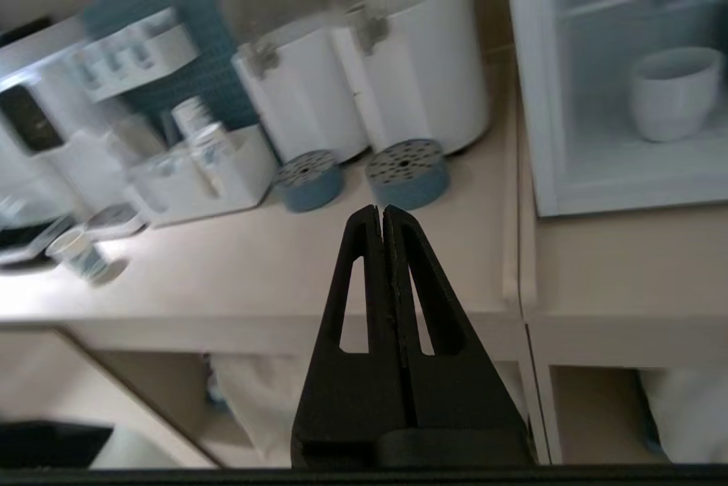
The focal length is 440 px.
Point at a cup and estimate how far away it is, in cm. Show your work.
Location: (674, 90)
Edges: (677, 48), (677, 140)
Apparent size = 140 - 48 = 92 px
True size ~ 9.4 cm
Depth = focal length * true size / apparent size = 440 * 9.4 / 92 = 45.0 cm
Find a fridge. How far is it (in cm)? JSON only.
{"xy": [582, 167], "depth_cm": 48.6}
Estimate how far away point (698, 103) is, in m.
0.427
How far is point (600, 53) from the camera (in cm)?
56.4
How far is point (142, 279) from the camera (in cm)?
78.1
